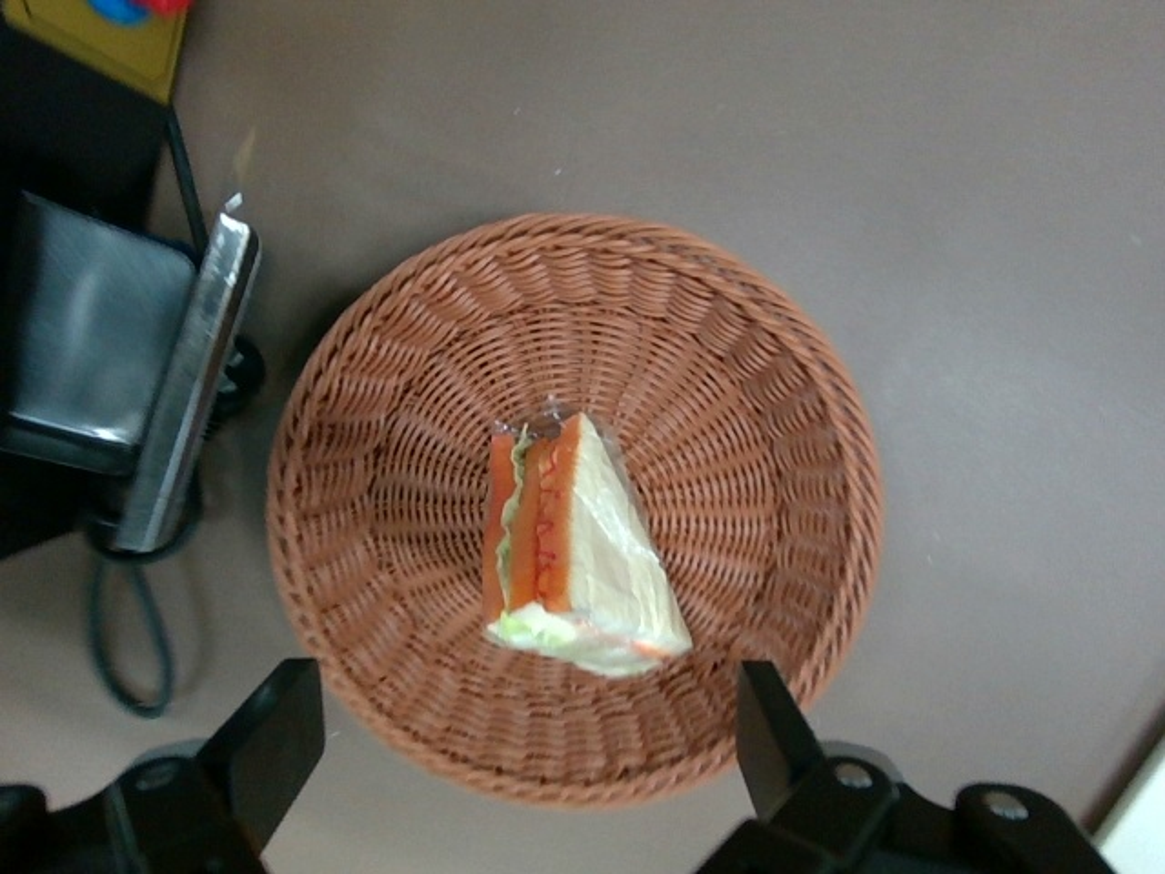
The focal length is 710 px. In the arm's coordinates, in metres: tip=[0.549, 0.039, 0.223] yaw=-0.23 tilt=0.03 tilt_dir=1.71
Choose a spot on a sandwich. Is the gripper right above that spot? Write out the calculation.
Sandwich: pixel (576, 590)
Where the gripper would land: (557, 539)
Gap right in the picture ≈ 0.007 m
Gap up in the picture ≈ -0.014 m
Picture right, in the arm's axes = (cos(yaw), sin(yaw)) = (cos(-0.23), sin(-0.23)) = (0.974, -0.228)
Picture up, in the arm's axes = (-sin(yaw), cos(yaw)) = (0.228, 0.974)
Move = gap right × picture right + gap up × picture up = 0.007 × (0.974, -0.228) + (-0.014) × (0.228, 0.974) = (0.004, -0.015) m
Goal = tip + move = (0.549, 0.039) + (0.004, -0.015) = (0.553, 0.024) m
Distance to move = √(0.004² + (-0.015)²) = 0.016 m
Lined up (within 0.02 m)? 0.016 < 0.02, so yes
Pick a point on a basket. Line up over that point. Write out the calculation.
Basket: pixel (625, 319)
Where the gripper would land: (557, 539)
Gap right in the picture ≈ 0.031 m
Gap up in the picture ≈ 0.088 m
Picture right, in the arm's axes = (cos(yaw), sin(yaw)) = (cos(-0.23), sin(-0.23)) = (0.974, -0.228)
Picture up, in the arm's axes = (-sin(yaw), cos(yaw)) = (0.228, 0.974)
Move = gap right × picture right + gap up × picture up = 0.031 × (0.974, -0.228) + 0.088 × (0.228, 0.974) = (0.050, 0.079) m
Goal = tip + move = (0.549, 0.039) + (0.050, 0.079) = (0.599, 0.118) m
Distance to move = √(0.050² + 0.079²) = 0.093 m
Lined up to begin with (within 0.02 m)? 0.093 ≥ 0.02, so no
